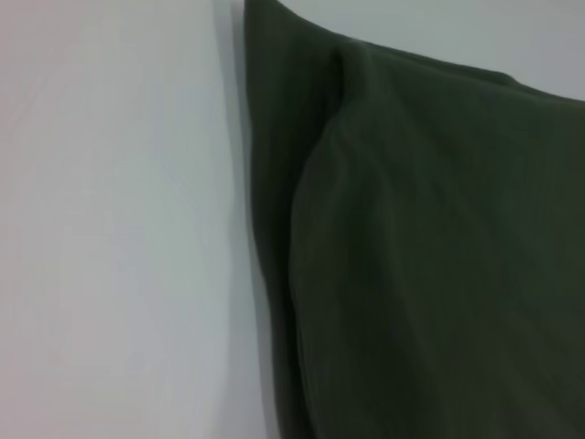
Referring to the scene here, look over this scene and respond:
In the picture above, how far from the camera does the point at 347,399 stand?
0.21 metres

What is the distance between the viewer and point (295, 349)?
215 millimetres

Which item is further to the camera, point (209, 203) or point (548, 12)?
point (548, 12)

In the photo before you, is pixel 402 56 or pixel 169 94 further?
pixel 402 56

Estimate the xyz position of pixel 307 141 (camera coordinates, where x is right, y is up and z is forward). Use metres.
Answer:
(0.006, 0.029, 0.254)

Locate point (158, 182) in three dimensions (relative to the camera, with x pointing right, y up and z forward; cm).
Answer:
(-4.4, 1.2, 21.9)

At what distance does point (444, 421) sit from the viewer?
0.22 m

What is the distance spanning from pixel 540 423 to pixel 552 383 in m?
0.02

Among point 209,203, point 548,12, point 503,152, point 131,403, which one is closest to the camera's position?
point 131,403

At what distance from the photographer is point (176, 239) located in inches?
8.36

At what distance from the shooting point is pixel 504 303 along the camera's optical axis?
0.26 meters

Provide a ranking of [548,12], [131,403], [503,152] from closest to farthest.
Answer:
[131,403], [503,152], [548,12]

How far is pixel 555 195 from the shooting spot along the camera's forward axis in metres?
0.30

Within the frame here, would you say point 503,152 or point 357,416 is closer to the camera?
point 357,416

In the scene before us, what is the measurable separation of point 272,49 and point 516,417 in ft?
0.52

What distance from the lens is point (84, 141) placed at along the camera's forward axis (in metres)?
0.21

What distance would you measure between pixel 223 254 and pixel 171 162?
36 mm

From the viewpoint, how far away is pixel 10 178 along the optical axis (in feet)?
0.65

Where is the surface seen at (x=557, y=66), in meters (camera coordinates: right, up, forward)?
(0.142, 0.082, 0.367)

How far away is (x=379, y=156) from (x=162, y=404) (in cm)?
12.4

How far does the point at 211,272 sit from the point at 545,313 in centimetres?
13.5

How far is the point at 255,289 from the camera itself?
0.22 m

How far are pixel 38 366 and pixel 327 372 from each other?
0.09 metres
